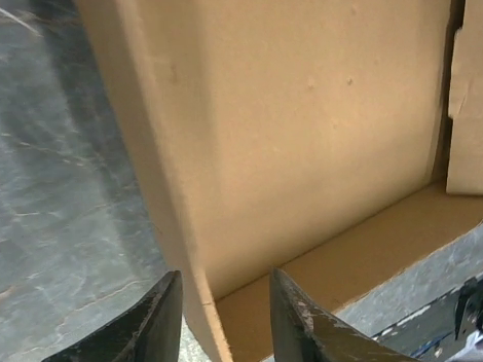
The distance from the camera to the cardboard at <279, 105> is 22.3 centimeters.
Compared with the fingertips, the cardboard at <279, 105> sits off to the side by 3.2 centimeters to the right.
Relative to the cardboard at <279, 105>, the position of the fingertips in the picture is lower.
